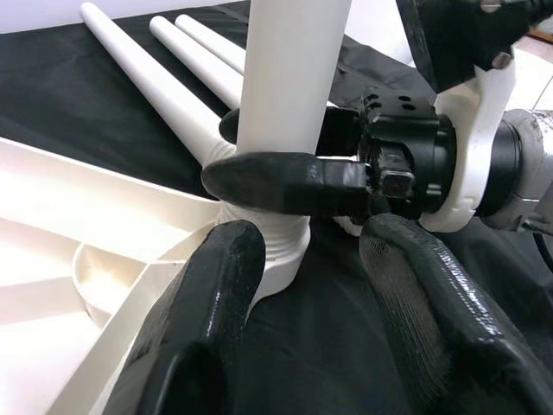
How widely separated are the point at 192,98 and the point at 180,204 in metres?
0.104

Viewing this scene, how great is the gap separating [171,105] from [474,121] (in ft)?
0.686

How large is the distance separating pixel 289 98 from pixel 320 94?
0.013 m

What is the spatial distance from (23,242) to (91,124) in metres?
0.140

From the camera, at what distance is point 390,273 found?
79mm

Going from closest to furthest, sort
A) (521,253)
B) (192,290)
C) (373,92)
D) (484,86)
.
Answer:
(192,290)
(484,86)
(373,92)
(521,253)

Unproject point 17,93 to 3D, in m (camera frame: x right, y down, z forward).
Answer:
(-0.239, -0.105, 0.319)

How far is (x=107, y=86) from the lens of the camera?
1.169 feet

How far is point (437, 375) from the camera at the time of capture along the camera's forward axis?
0.061 metres

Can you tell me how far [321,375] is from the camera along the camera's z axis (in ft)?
0.597

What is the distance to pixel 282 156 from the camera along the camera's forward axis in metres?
0.135

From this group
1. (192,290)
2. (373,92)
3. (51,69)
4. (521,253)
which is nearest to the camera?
(192,290)

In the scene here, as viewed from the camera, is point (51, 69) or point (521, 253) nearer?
point (521, 253)

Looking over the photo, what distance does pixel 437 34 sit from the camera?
12.1cm

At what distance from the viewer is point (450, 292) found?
6.2 cm

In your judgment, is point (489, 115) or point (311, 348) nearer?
point (489, 115)

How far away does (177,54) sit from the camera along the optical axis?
40.1 cm

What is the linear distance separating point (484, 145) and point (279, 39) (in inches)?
3.43

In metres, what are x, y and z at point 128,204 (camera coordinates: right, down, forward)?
(-0.092, -0.003, 0.213)

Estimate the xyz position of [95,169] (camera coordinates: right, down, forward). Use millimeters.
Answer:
(-109, -23, 207)

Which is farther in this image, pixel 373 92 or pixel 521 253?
pixel 521 253

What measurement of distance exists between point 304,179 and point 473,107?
0.226ft

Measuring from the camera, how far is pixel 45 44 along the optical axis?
40.5cm
